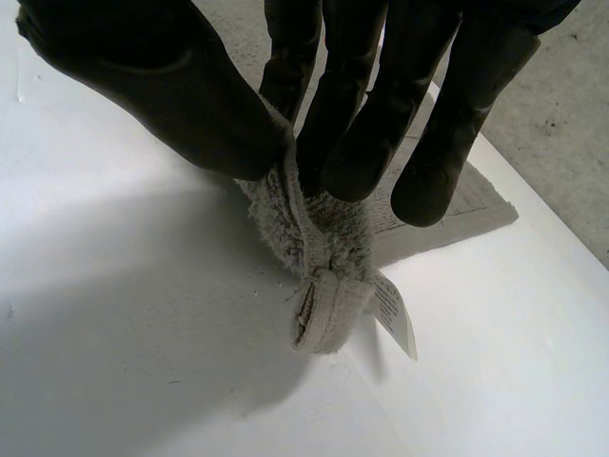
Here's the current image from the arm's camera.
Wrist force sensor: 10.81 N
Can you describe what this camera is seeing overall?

A black robotic hand reaches down from the top of the view and pinches a grey, fuzzy cloth with a white tag. Part of the cloth lies flat on a smooth white surface. A speckled grey floor shows beyond the edge of that surface.

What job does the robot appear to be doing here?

Picking up or folding a cloth

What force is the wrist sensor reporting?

The wrist force sensor reads 10.81 N.

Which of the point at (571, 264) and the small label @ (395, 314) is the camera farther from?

the point at (571, 264)

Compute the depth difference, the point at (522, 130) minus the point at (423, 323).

about 14.7 inches

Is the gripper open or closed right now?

Mostly closed, pinching something

